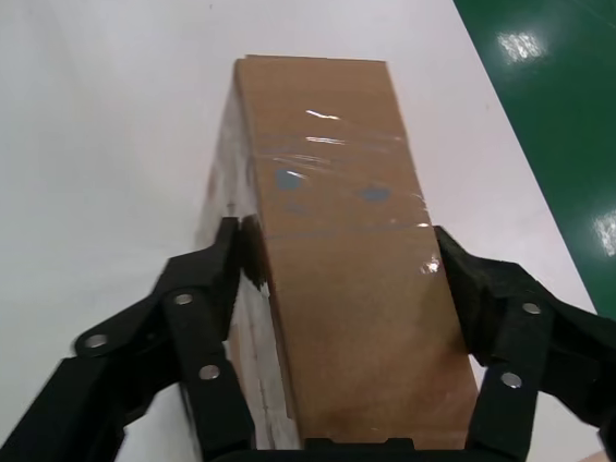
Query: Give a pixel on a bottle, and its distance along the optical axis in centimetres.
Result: I can't answer that: there isn't a bottle in the photo.
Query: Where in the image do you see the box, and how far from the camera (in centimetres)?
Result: <340, 179>, 13.9cm
